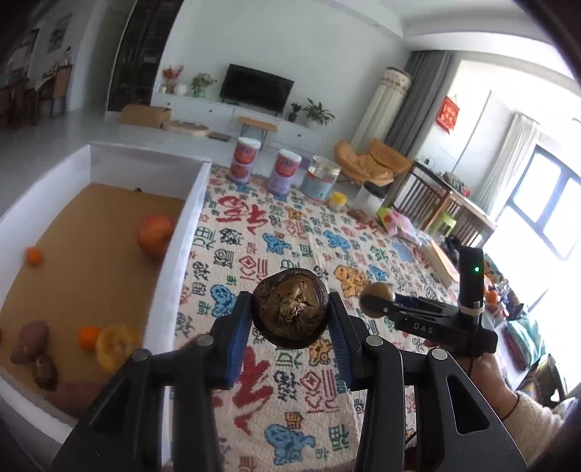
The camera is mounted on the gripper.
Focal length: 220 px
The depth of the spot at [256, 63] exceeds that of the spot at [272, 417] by 198.1 cm.
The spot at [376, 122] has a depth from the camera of 247.0 cm.
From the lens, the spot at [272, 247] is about 44.7 cm away.
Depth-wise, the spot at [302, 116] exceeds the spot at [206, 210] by 219.6 cm.
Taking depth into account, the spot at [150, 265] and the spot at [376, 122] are 301.2 cm apart.
